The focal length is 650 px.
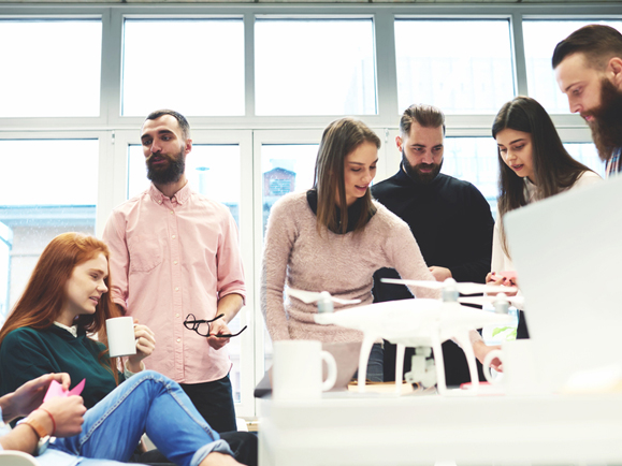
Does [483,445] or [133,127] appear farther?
[133,127]

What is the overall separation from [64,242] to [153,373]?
1.92ft

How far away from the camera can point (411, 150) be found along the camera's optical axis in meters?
2.46

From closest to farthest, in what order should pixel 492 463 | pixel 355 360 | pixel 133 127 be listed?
pixel 492 463
pixel 355 360
pixel 133 127

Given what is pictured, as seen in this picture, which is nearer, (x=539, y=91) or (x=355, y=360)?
(x=355, y=360)

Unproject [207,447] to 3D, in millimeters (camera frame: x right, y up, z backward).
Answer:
(-248, -515, -1543)

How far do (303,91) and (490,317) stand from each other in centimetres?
323

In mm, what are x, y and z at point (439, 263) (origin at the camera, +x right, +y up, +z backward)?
(476, -113, -2417)

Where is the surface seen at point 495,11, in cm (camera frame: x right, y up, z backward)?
(119, 143, -422)

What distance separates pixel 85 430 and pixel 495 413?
1187mm

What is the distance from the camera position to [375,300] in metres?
2.37

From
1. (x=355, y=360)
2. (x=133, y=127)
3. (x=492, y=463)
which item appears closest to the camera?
(x=492, y=463)

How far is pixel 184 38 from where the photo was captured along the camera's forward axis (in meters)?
4.09

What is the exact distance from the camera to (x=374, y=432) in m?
0.78

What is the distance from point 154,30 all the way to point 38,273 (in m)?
2.55

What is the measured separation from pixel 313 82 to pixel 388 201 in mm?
1822

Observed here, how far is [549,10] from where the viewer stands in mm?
4255

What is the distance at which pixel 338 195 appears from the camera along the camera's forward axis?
1.89 meters

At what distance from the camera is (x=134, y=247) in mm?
2402

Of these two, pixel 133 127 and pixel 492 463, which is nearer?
pixel 492 463

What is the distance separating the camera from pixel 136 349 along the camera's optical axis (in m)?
1.98

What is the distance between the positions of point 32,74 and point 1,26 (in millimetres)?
390

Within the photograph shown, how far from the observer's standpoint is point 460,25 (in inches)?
169
